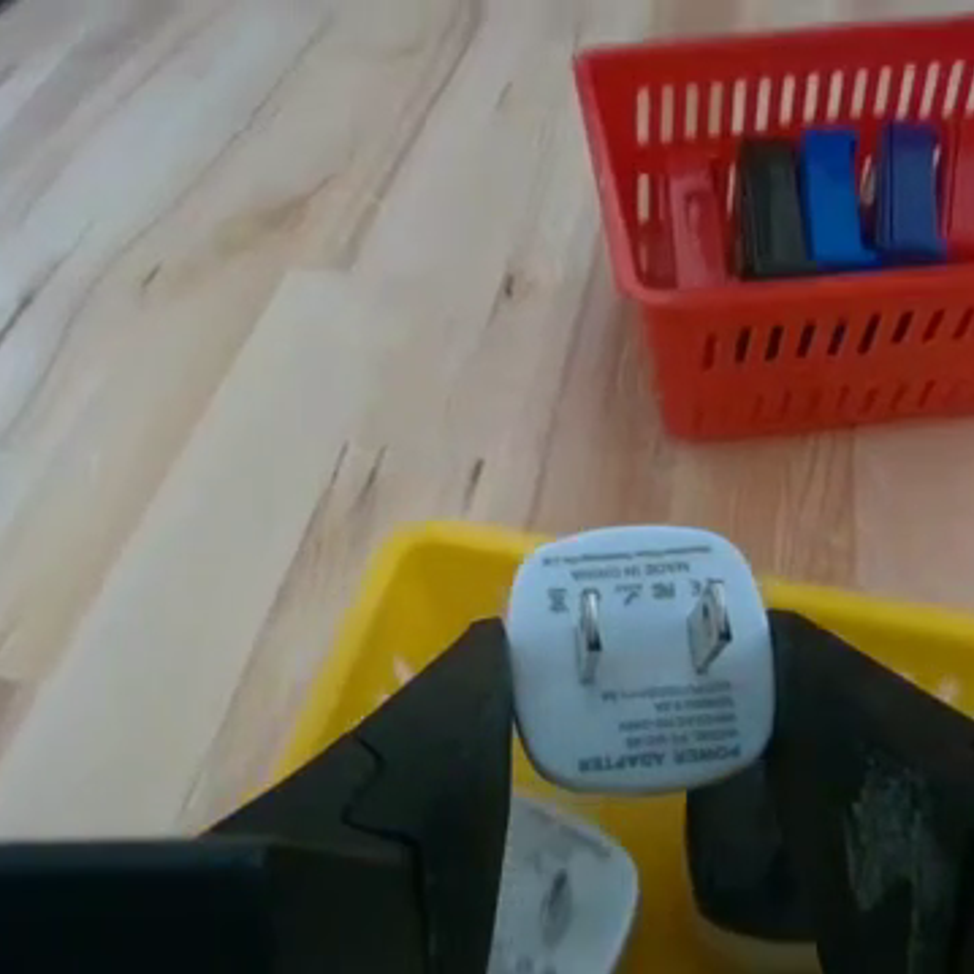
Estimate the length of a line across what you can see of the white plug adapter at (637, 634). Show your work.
Actual size ≈ 3.0 cm
Edges: (624, 528), (657, 794)
Size in pixels = √((657 - 624)² + (794 - 528)²) = 268 px
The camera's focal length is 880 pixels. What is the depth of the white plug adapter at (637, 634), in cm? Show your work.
Distance from the camera = focal length · actual size / size in pixels = 880 · 3.0 / 268 = 9.9 cm
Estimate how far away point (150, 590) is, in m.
0.207
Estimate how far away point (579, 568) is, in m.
0.102
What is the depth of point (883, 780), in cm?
7.1
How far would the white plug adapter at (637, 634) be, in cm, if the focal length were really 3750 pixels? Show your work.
Distance from the camera = focal length · actual size / size in pixels = 3750 · 3.0 / 268 = 42.0 cm
